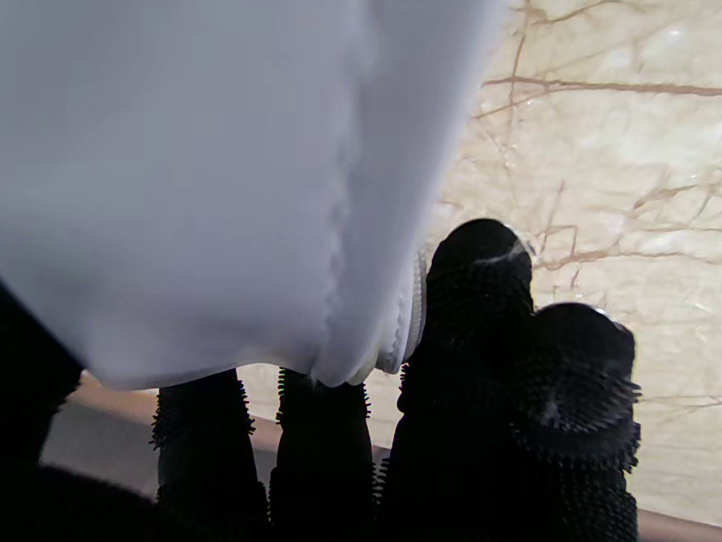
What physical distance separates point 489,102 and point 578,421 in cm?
12.3

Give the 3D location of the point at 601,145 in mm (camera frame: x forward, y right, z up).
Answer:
(165, 87, 45)

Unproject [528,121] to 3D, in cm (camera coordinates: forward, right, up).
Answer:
(16.3, 6.0, 5.4)

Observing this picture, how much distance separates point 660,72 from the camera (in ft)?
0.472

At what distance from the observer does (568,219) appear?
19.2 centimetres

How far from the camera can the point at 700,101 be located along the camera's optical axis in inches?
5.83

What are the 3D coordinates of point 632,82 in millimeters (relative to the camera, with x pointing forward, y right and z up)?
(148, 87, 61)

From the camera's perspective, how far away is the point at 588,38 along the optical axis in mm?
140

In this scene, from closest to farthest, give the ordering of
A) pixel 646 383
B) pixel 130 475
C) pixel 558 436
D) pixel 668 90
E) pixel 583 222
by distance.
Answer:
pixel 558 436 → pixel 668 90 → pixel 583 222 → pixel 646 383 → pixel 130 475

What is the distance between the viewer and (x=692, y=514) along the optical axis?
0.413m

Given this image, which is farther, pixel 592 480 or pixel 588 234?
pixel 588 234

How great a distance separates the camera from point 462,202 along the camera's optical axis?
19.5 centimetres

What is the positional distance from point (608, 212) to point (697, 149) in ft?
0.117

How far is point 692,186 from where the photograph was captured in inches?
6.70

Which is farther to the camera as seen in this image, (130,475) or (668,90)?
(130,475)

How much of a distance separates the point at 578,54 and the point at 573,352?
115 millimetres

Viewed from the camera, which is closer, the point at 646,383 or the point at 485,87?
the point at 485,87

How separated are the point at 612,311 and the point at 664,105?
0.113 m

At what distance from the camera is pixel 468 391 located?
80mm

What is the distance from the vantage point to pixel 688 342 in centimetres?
23.6

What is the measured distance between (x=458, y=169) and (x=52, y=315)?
153mm

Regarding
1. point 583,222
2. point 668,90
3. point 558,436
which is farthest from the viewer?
point 583,222

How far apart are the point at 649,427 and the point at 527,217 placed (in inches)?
8.55
